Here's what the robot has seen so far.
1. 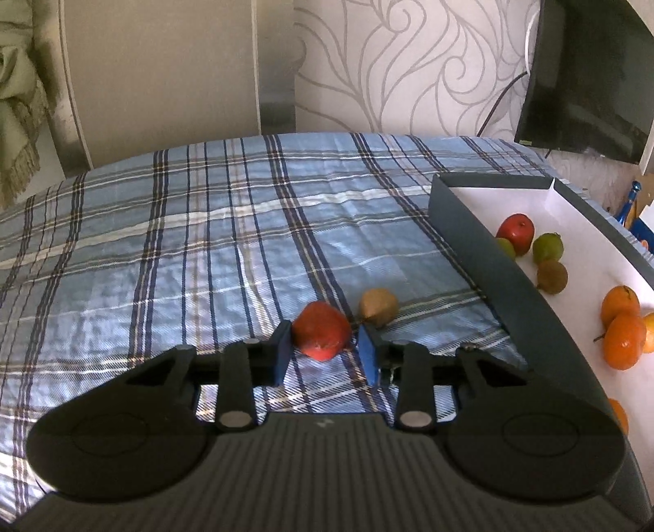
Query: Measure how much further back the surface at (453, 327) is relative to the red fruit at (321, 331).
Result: 3.6 centimeters
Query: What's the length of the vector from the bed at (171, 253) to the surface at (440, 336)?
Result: 20.3 centimeters
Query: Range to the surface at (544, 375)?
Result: 13.2 centimeters
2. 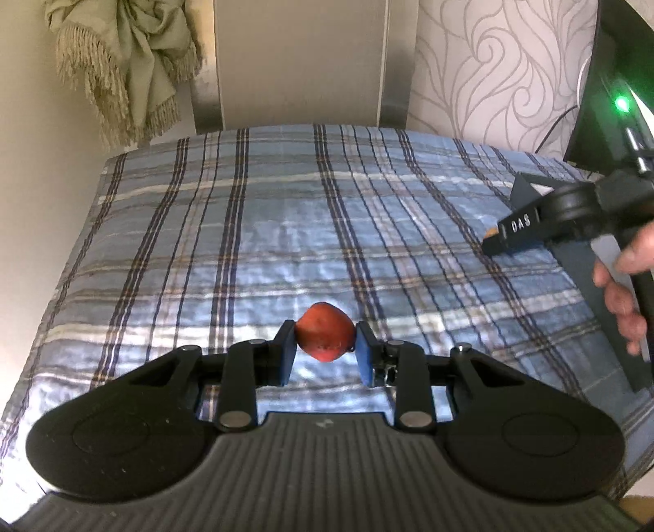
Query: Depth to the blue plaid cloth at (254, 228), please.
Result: 28.3 centimeters
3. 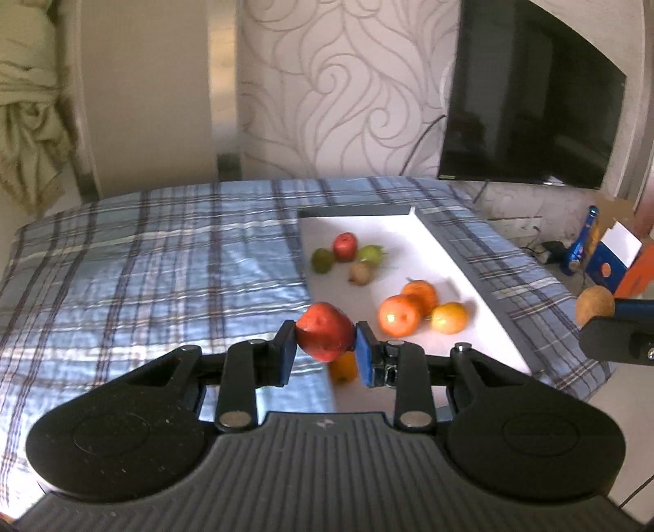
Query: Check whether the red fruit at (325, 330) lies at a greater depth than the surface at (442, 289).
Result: no
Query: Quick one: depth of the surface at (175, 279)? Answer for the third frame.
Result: 33.9 centimeters
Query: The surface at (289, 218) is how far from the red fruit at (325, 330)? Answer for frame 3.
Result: 34.9 centimeters
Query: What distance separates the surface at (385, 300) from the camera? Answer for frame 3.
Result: 27.1 centimeters
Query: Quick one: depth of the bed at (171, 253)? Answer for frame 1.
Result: 22.1 centimeters
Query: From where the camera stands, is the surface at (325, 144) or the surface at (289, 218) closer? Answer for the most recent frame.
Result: the surface at (289, 218)
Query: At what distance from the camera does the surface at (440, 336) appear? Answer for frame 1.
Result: 17.1 centimeters
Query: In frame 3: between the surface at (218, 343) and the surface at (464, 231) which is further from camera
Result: the surface at (464, 231)
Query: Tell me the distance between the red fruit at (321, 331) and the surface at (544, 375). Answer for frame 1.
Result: 13.1 centimeters
